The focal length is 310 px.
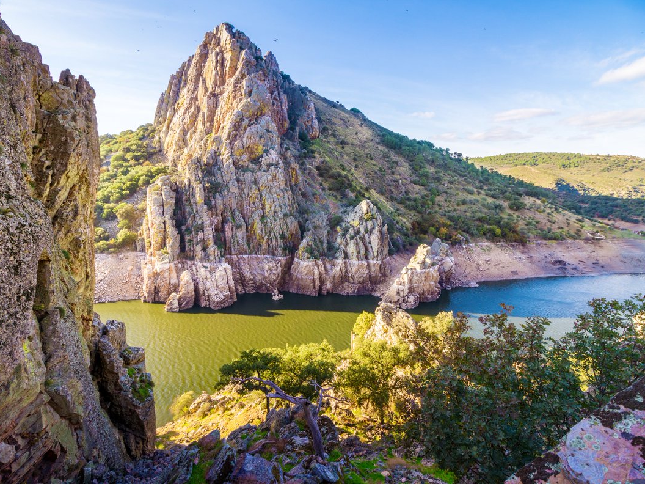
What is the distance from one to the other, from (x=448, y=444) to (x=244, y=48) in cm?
8018

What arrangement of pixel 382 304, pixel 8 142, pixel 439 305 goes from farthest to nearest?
1. pixel 439 305
2. pixel 382 304
3. pixel 8 142

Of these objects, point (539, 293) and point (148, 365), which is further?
point (539, 293)

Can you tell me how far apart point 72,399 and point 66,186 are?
7841mm

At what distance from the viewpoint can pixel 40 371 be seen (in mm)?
7865

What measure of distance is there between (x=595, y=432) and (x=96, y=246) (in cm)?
6230

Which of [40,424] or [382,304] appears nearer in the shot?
[40,424]

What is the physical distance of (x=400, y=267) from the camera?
56326 mm

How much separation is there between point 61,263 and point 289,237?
43472 millimetres

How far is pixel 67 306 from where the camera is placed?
10280mm

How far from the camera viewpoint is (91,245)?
14.0 m

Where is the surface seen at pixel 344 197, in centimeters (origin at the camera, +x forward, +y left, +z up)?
(6681, -466, 962)

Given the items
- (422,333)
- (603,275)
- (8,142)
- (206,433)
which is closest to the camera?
(8,142)

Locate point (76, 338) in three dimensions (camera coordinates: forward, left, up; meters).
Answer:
(10.38, 8.59, -3.37)

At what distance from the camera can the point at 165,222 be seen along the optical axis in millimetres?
45999

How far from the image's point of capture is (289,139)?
74577 mm

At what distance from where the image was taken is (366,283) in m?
52.1

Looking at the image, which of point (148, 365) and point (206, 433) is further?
point (148, 365)

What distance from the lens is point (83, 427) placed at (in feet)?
32.4

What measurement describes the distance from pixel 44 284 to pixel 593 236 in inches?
3867

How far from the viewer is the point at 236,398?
955 inches

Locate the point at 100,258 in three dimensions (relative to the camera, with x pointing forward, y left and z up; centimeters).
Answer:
(4913, 3659, -263)

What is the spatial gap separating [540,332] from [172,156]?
75.5 m
